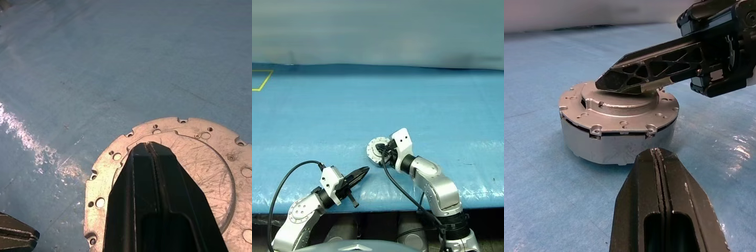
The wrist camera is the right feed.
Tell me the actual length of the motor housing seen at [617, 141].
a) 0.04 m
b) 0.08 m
b)
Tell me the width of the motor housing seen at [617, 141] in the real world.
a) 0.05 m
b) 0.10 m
a)
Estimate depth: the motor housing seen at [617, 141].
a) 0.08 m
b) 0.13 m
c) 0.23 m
b)
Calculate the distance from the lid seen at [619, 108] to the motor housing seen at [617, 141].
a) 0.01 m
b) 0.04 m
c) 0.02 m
c)
